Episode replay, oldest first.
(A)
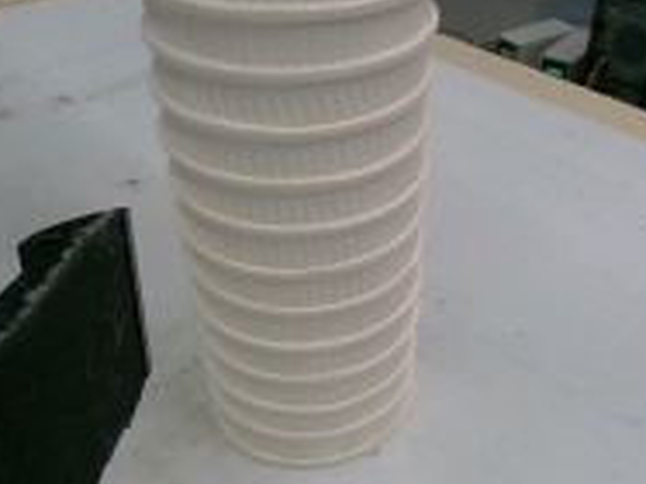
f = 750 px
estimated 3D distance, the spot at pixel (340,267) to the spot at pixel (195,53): 7.0 cm
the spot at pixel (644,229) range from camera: 36.9 cm
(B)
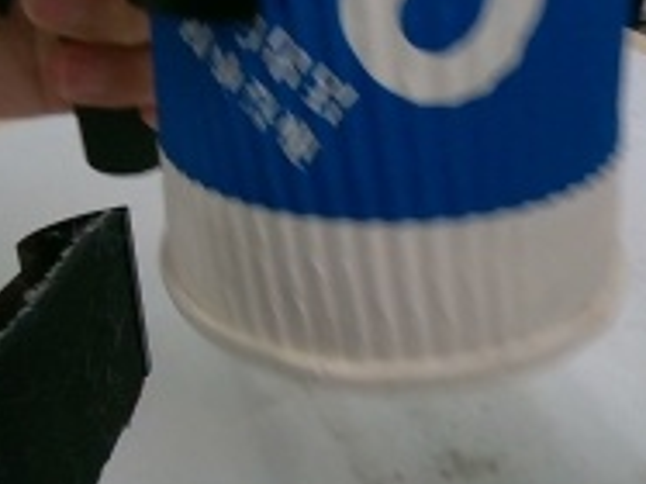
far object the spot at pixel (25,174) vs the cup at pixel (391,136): the spot at pixel (25,174)
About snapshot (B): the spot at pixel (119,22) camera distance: 16.3 cm
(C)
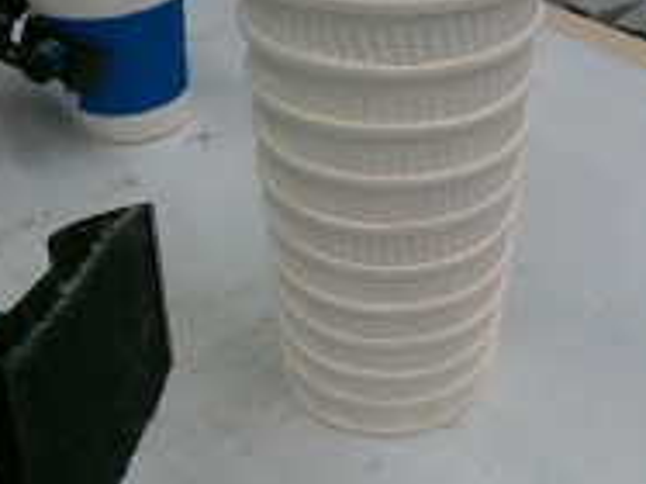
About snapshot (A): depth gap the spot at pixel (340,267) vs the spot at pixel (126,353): 11.1 cm
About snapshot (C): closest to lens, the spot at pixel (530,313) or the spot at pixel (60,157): the spot at pixel (530,313)
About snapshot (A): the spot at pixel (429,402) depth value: 28.5 cm
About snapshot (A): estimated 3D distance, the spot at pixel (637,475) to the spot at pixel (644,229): 15.4 cm
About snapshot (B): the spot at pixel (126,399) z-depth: 10.1 cm
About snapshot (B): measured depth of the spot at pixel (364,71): 8.3 cm
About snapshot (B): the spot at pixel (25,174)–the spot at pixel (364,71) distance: 41.7 cm
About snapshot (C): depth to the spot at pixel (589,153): 37.9 cm
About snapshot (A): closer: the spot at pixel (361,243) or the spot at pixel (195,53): the spot at pixel (195,53)
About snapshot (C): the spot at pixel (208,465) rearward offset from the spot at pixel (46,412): 16.6 cm
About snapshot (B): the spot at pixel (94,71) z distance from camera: 17.3 cm
